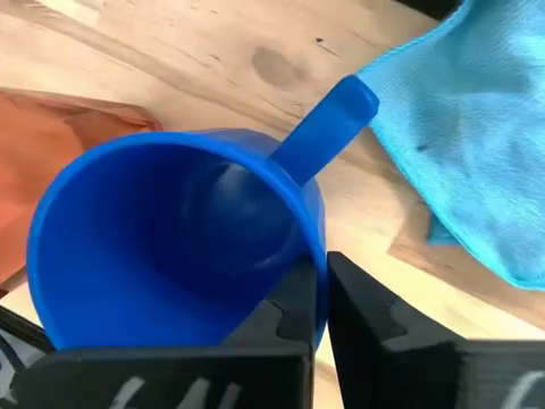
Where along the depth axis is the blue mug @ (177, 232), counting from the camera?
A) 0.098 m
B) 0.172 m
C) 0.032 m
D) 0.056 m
B) 0.172 m
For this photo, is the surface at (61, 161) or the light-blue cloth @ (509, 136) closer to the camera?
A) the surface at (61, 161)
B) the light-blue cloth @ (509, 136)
A) the surface at (61, 161)
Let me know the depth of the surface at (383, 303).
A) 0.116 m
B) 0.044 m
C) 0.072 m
C) 0.072 m
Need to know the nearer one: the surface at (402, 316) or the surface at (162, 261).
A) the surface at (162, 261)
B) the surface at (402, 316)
B) the surface at (402, 316)
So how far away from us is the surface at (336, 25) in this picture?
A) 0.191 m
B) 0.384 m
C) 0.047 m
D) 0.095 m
A) 0.191 m
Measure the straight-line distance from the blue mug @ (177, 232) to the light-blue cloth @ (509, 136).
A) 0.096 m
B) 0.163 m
B) 0.163 m
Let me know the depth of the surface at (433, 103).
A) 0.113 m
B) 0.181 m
B) 0.181 m
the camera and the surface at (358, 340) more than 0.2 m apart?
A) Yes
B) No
B) No
